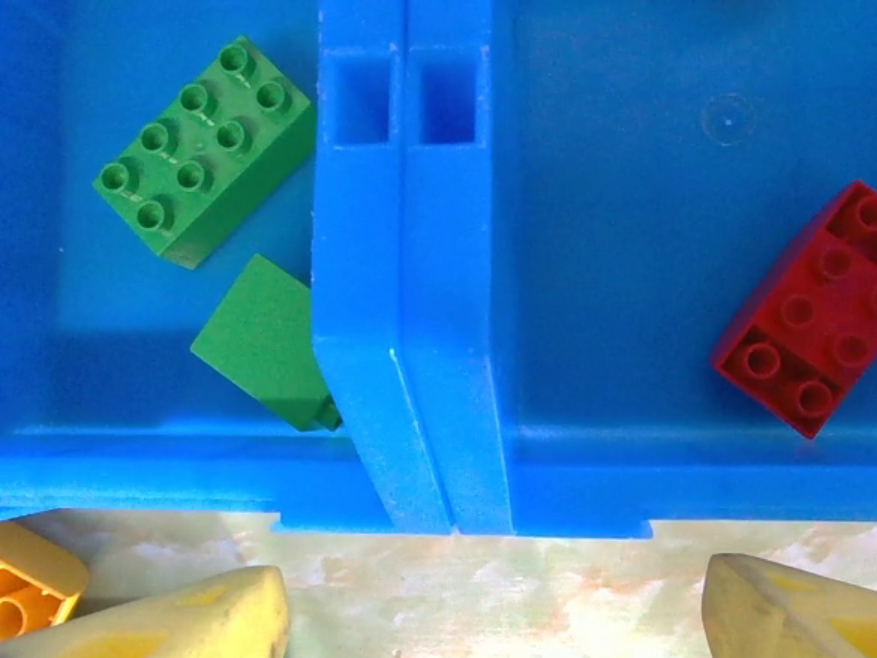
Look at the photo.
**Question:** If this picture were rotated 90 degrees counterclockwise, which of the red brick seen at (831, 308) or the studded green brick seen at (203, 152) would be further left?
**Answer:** The studded green brick.

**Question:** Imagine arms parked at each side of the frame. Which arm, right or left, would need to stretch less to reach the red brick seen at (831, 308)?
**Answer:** Right.

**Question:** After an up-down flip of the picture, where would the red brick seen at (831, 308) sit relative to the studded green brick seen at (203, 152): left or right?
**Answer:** Right.

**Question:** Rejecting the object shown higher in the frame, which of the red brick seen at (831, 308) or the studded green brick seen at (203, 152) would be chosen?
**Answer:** The red brick.

